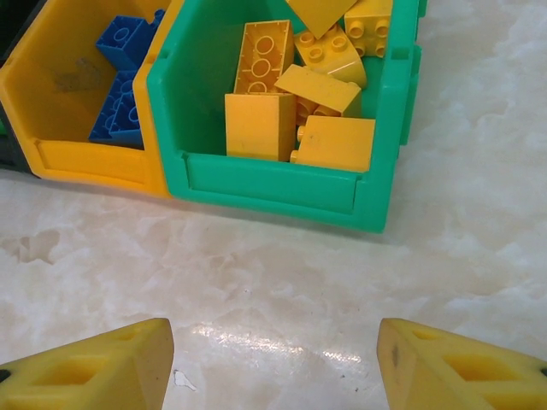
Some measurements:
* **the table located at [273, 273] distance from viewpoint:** 19.3 cm
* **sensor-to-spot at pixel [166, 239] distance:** 22.3 cm
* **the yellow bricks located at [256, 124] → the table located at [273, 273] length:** 8.4 cm
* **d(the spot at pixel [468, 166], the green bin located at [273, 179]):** 10.9 cm
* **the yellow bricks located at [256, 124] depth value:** 18.2 cm
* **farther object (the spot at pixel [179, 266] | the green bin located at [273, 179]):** the spot at pixel [179, 266]
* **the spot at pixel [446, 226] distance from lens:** 17.5 cm
